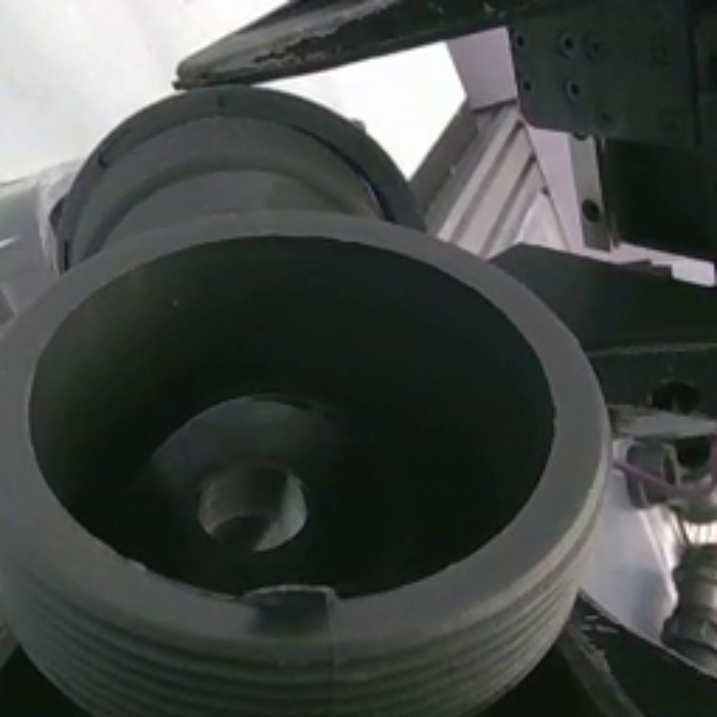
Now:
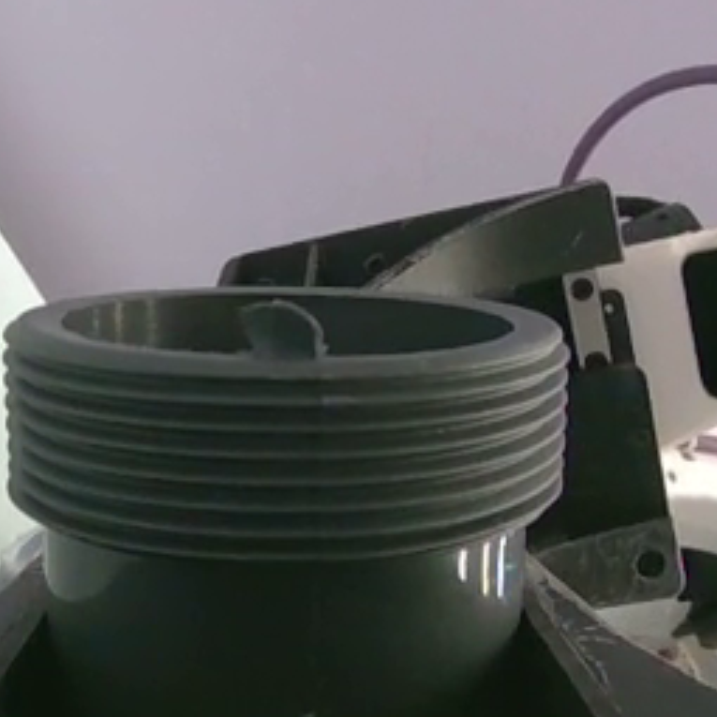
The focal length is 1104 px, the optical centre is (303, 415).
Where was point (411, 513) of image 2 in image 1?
moved
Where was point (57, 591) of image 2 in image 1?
on the gripper
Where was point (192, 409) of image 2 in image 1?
moved
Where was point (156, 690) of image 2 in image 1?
moved
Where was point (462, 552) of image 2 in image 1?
moved
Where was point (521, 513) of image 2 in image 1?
moved
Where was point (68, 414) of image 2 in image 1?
moved
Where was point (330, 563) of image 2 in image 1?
moved
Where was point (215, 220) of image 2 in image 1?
out of view
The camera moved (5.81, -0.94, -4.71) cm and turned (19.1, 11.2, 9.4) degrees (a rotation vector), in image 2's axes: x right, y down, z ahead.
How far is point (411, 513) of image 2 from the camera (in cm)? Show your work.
Match in image 1: it moved, so can't triangulate
Depth by eye: about 9.4 cm
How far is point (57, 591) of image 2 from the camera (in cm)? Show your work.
Match in image 1: it moves with the camera, so can't triangulate
Depth by eye: about 10.7 cm
